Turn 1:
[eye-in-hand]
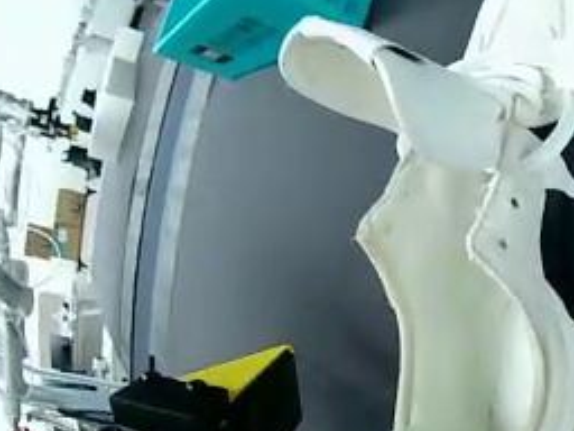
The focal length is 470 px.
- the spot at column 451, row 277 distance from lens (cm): 19.0
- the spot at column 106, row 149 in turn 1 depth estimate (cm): 200.8
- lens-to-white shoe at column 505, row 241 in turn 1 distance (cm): 14.0
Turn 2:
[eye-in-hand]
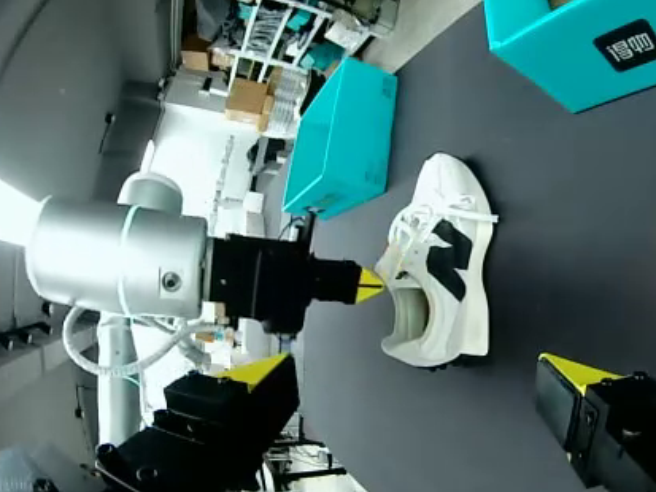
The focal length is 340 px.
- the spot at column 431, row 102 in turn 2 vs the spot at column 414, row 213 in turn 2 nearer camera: spot at column 414, row 213 in turn 2
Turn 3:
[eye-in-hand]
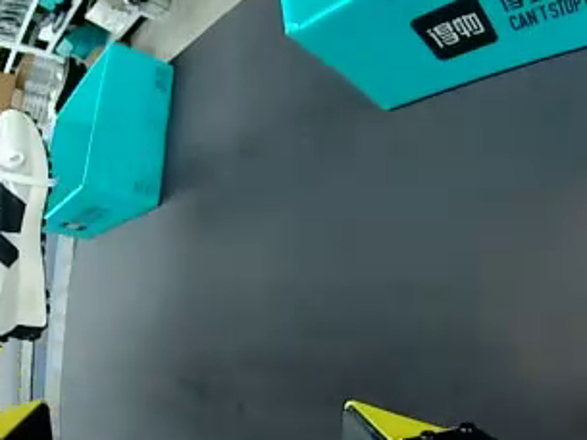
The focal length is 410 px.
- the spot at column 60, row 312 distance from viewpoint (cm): 95.7
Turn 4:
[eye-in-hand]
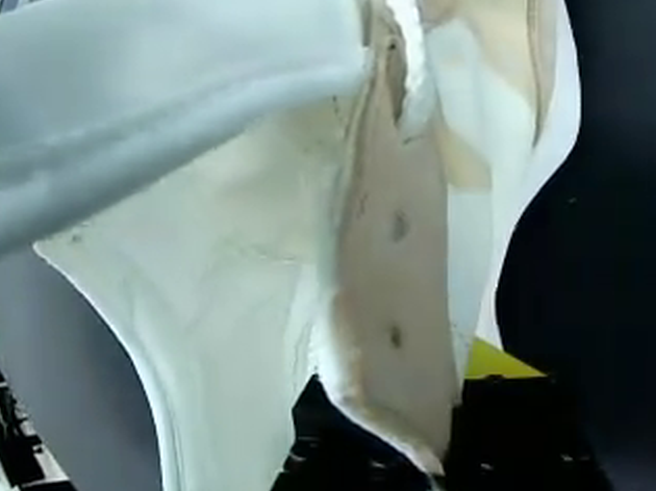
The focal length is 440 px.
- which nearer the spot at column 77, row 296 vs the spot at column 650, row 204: spot at column 650, row 204
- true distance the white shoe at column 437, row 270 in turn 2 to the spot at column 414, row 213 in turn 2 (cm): 7.6
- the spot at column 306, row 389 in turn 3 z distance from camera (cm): 37.1
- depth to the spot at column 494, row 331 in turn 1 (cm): 18.8
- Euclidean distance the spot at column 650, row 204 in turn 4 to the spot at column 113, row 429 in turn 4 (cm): 42.1
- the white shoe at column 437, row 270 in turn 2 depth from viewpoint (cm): 36.8
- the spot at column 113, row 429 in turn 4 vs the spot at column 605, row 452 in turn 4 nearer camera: spot at column 605, row 452 in turn 4
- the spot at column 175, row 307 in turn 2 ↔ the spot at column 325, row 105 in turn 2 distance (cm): 77.5
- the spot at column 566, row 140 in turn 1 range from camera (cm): 15.1
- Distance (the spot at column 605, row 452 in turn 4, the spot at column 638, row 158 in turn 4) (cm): 11.3
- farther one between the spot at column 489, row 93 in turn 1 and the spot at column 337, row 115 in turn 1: spot at column 337, row 115 in turn 1
